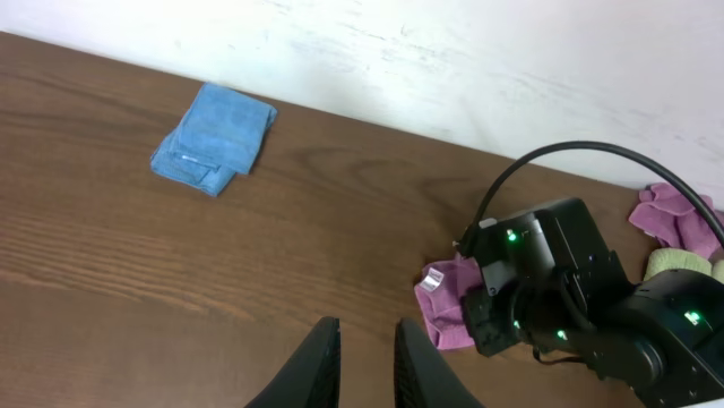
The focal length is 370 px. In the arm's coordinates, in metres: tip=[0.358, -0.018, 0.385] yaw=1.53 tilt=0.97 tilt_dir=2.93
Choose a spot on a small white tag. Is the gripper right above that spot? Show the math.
Small white tag: at (431, 282)
Going straight down, the gripper lands at: (282, 384)
Error right in the image ≈ 0.180 m
Error up in the image ≈ 0.123 m
Image right, in the arm's axes = (cos(yaw), sin(yaw)) = (cos(1.53), sin(1.53)) = (0.041, 0.999)
Image up, in the arm's axes = (-sin(yaw), cos(yaw)) = (-0.999, 0.041)
Move = error right × image right + error up × image up = 0.180 × (0.041, 0.999) + 0.123 × (-0.999, 0.041) = (-0.115, 0.185) m
Goal = tip + move = (0.358, -0.018) + (-0.115, 0.185) = (0.243, 0.167) m
Length of the move = √((-0.115)² + 0.185²) = 0.218 m
Lined up (within 0.02 m)? 0.218 ≥ 0.02, so no
